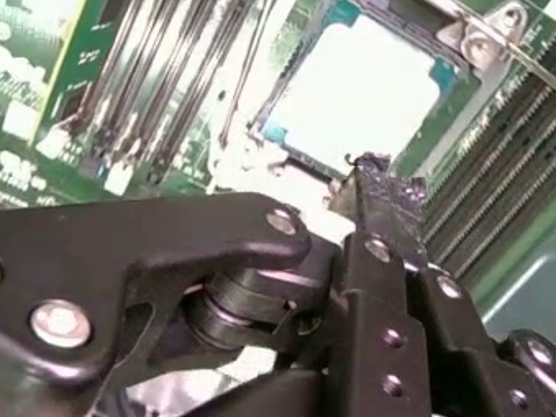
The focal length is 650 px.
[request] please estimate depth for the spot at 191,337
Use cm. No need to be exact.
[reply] About 11 centimetres.
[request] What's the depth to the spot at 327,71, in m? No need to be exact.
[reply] About 0.21 metres.
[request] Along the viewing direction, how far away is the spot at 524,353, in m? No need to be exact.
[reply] About 0.11 metres.
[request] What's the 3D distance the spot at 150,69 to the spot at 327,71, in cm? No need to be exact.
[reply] About 6 centimetres.
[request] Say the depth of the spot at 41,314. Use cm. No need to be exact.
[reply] About 7 centimetres.
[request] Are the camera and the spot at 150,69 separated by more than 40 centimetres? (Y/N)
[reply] N.
